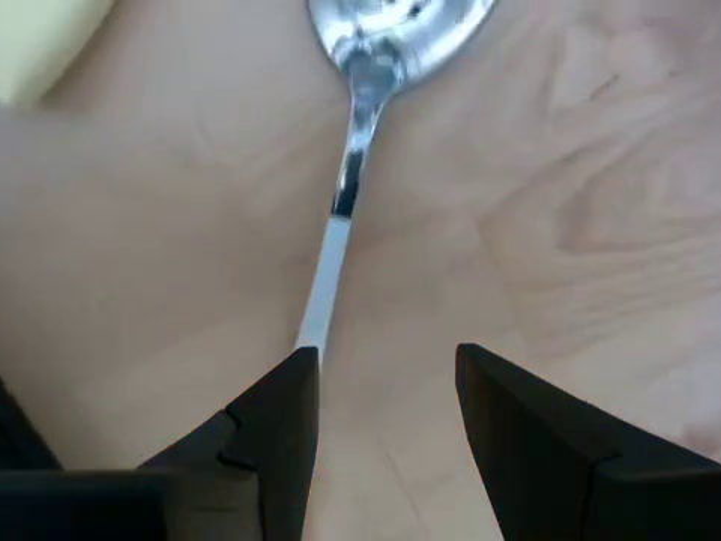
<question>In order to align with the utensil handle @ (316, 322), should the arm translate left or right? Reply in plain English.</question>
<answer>To line up with the utensil handle @ (316, 322), the gripper must shift left.</answer>
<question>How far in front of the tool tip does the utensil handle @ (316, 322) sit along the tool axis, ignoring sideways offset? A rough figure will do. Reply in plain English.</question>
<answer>Counting only the direction the gripper points, the utensil handle @ (316, 322) is ahead of the jaw tips by 0.01m.</answer>
